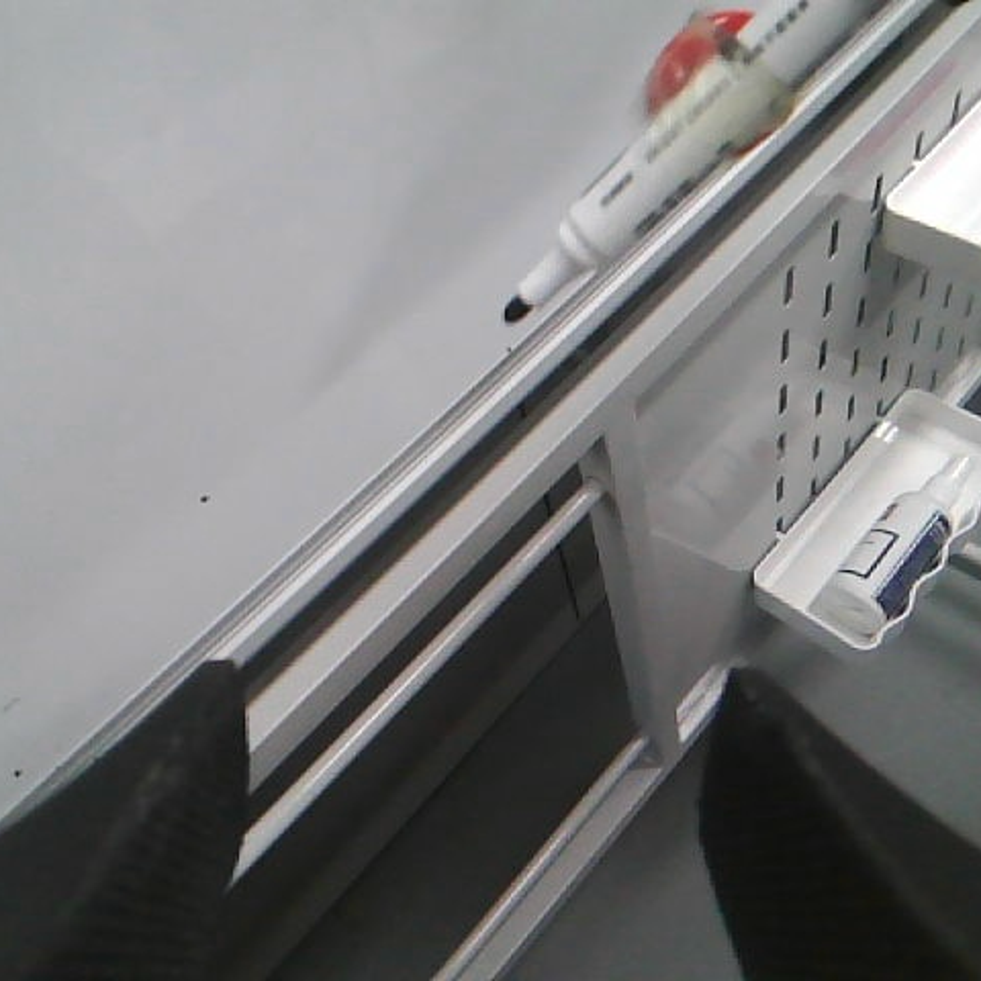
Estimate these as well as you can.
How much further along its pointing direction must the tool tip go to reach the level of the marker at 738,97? About 83 mm
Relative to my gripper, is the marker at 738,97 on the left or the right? Right
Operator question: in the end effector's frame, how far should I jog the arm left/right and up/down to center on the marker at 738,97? Right 45 mm, up 67 mm
